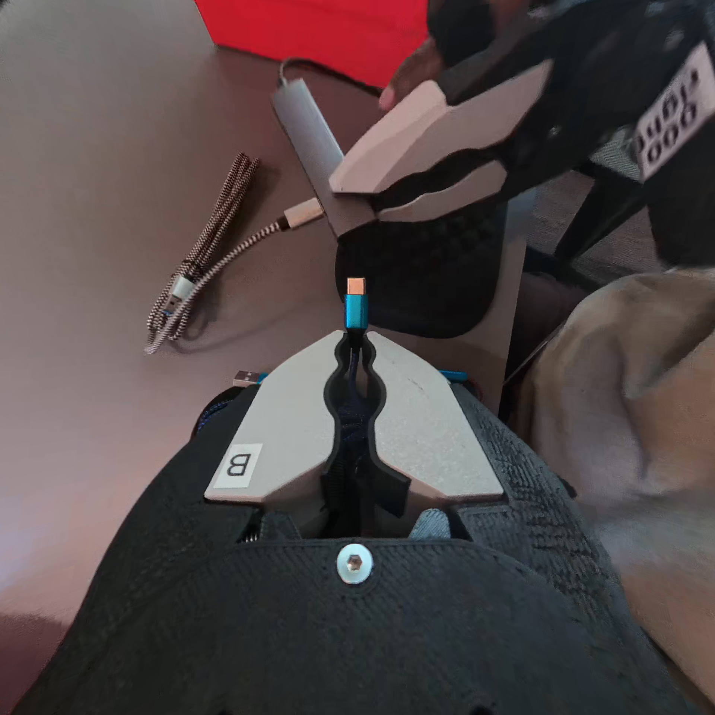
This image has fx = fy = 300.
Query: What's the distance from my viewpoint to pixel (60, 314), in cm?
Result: 23.0 centimetres
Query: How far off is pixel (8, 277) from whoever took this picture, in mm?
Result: 236 millimetres
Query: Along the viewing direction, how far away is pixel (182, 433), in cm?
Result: 21.1 centimetres
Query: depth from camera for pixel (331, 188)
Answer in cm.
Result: 14.2 centimetres
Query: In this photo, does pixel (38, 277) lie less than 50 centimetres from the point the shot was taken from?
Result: yep
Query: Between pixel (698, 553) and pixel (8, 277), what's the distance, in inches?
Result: 19.4 inches
